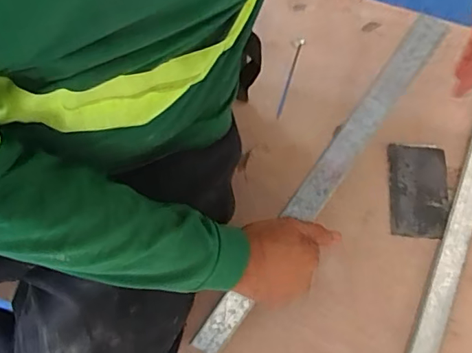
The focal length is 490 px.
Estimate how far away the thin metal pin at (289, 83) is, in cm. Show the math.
Edge pixels: (302, 38), (276, 118)
Real span ≈ 12.6 cm
Span in pixels = sqrt((302 - 276)^2 + (118 - 38)^2) = 84 px
Distance from the camera = focal length * real span / span in pixels = 490 * 12.6 / 84 = 73.5 cm
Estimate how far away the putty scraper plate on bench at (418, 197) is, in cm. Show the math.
Edge pixels: (417, 145), (421, 238)
Real span ≈ 12.9 cm
Span in pixels = sqrt((421 - 417)^2 + (238 - 145)^2) = 93 px
Distance from the camera = focal length * real span / span in pixels = 490 * 12.9 / 93 = 68.0 cm
